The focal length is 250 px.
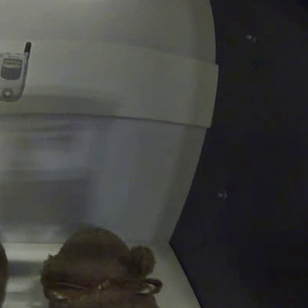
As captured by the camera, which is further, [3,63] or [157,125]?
[157,125]

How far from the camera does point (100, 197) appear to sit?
23.6 cm

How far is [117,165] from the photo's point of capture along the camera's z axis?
228mm

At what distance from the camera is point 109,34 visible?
185 mm

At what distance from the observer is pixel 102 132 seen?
0.21m

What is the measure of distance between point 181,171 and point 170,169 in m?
0.01

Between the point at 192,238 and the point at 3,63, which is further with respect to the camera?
the point at 192,238

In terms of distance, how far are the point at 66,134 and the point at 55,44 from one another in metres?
0.09

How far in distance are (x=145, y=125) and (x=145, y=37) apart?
9.0 centimetres

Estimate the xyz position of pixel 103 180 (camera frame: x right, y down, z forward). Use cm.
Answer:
(-4.7, 2.8, 23.0)

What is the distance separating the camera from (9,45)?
0.520 ft

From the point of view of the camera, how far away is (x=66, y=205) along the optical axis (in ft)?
0.74

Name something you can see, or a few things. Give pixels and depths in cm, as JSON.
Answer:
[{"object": "back wall", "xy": [27, 177], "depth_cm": 20.1}, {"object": "phone", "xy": [11, 73], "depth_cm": 16.6}]

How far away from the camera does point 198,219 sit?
24.8 cm

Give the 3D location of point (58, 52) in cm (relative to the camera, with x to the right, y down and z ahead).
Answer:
(-6.3, -9.5, 17.5)

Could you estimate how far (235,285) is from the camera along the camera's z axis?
6.96 inches

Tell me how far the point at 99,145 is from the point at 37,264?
0.14 meters
